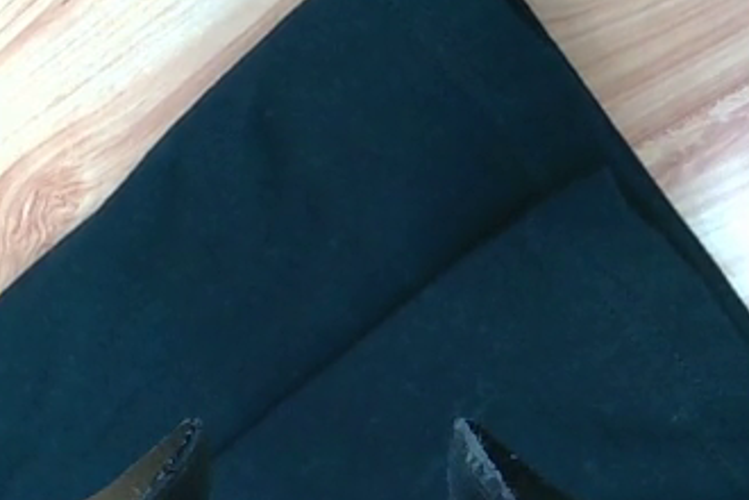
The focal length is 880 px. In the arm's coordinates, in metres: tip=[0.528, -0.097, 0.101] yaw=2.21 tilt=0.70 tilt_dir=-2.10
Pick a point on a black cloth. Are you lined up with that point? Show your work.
Black cloth: at (400, 232)
Where the gripper would land, going straight down: (427, 340)
Offset right in the picture ≈ -0.007 m
Offset up in the picture ≈ 0.026 m
Picture right, in the arm's axes = (cos(yaw), sin(yaw)) = (cos(2.21), sin(2.21)) = (-0.597, 0.803)
Picture up, in the arm's axes = (-sin(yaw), cos(yaw)) = (-0.803, -0.597)
Move = offset right × picture right + offset up × picture up = -0.007 × (-0.597, 0.803) + 0.026 × (-0.803, -0.597) = (-0.017, -0.021) m
Target = tip + move = (0.528, -0.097) + (-0.017, -0.021) = (0.511, -0.118) m
Distance to move = √((-0.017)² + (-0.021)²) = 0.027 m
Lined up (within 0.02 m)? 0.027 ≥ 0.02, so no
